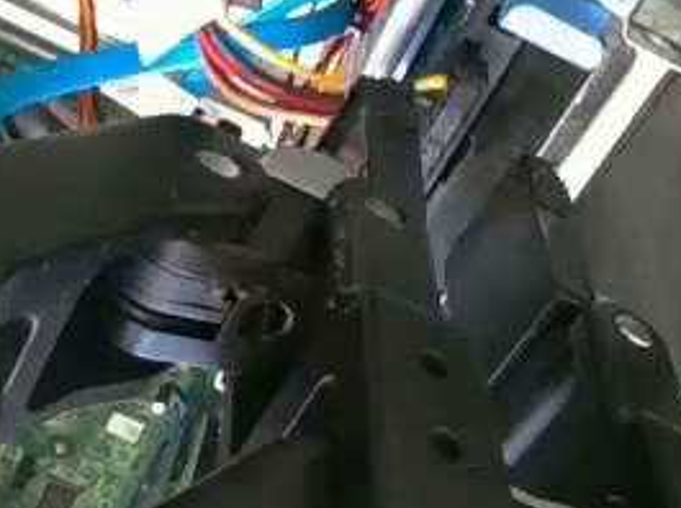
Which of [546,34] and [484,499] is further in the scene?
[546,34]

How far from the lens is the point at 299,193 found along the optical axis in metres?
0.117

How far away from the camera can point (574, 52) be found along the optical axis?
0.158 metres

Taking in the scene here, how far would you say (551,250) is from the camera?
0.132 m

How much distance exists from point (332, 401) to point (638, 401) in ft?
0.123

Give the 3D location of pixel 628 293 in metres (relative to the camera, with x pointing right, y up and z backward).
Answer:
(0.080, -0.011, -0.282)

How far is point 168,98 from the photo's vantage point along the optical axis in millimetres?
289

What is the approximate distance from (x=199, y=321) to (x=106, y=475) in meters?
0.341

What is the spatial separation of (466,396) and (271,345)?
2.9 centimetres

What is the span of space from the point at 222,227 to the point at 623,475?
0.047 meters

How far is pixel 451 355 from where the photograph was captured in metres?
0.092

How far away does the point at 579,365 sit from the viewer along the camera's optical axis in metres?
0.116

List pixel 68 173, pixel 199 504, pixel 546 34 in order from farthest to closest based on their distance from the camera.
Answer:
pixel 546 34
pixel 68 173
pixel 199 504

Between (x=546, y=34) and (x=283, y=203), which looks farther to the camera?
(x=546, y=34)

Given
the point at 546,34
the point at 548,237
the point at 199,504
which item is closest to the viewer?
the point at 199,504

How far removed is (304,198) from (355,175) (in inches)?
0.44

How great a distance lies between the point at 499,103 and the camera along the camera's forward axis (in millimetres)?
174

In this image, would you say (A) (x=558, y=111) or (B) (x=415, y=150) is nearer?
(B) (x=415, y=150)

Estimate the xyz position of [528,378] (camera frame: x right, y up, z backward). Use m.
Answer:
(0.023, -0.015, -0.126)

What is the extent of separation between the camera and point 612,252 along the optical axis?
0.998 feet

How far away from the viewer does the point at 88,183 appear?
0.098 m

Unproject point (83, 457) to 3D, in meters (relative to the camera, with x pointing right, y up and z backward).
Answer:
(-0.105, -0.083, -0.423)

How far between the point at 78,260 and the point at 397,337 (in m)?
0.029
